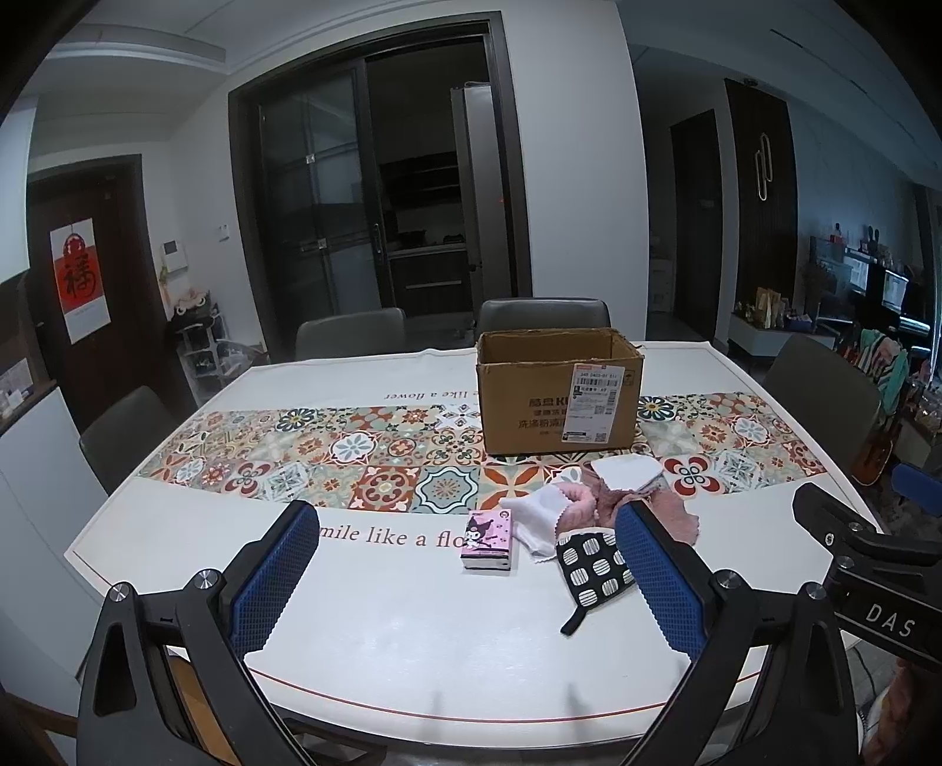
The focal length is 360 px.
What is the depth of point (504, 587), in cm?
34.8
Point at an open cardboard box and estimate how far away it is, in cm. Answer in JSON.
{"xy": [556, 389], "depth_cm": 48.2}
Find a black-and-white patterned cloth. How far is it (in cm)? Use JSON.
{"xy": [591, 570], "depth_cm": 32.0}
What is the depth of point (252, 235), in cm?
166.3
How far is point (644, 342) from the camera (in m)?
0.900
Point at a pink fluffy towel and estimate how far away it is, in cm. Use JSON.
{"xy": [677, 509], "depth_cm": 37.0}
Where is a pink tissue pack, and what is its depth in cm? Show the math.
Location: (487, 538)
Opposite edges: (463, 539), (512, 540)
Apparent size = sqrt((512 - 463)**2 + (540 - 539)**2) = 49 px
Real size ~ 5.4 cm
Depth = focal length * real size / apparent size = 360 * 5.4 / 49 = 39.7 cm
